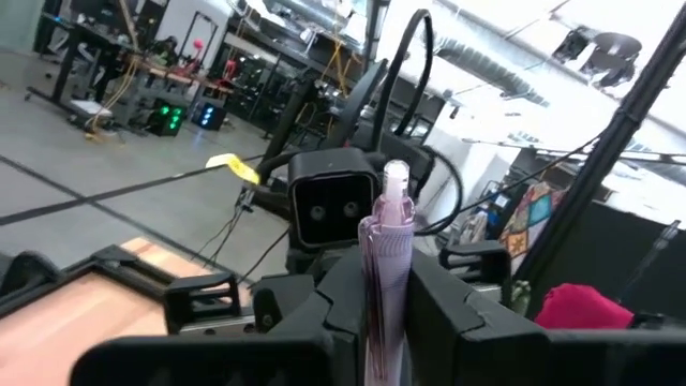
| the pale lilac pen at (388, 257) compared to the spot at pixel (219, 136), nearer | The pale lilac pen at (388, 257) |
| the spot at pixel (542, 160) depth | 4.63 m |
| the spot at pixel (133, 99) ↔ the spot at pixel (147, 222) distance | 2.45 m |
